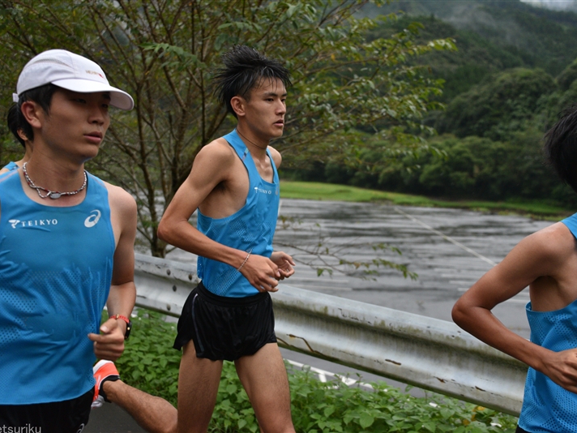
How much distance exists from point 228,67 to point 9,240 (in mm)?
1695

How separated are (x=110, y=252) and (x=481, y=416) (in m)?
2.63

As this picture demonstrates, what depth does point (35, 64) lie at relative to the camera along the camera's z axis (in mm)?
2162

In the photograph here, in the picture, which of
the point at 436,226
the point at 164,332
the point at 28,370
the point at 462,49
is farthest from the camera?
the point at 462,49

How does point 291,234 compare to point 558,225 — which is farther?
point 291,234

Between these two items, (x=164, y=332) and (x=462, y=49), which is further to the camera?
(x=462, y=49)

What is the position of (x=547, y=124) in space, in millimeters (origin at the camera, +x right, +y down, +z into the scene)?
(21206, -7534, 53459)

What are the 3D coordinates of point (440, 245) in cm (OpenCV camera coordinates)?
(736, 139, 3173)

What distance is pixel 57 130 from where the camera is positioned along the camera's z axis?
7.04 ft

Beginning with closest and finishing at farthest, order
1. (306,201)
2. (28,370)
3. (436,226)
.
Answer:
(28,370) → (436,226) → (306,201)

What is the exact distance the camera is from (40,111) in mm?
2162

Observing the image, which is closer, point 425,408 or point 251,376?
point 251,376

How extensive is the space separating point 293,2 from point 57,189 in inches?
135

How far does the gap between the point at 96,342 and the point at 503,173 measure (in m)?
60.9

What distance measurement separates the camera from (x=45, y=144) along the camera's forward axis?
7.16 ft

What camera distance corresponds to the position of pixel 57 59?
2151mm

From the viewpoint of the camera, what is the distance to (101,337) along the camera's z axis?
216 centimetres

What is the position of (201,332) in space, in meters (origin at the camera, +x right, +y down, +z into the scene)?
(-0.43, 0.57, 3.26)

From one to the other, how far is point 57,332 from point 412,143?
5416 mm

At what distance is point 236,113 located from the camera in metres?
3.45

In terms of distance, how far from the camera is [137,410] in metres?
3.47

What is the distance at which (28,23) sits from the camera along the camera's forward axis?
210 inches

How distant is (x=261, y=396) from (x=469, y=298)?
125 cm
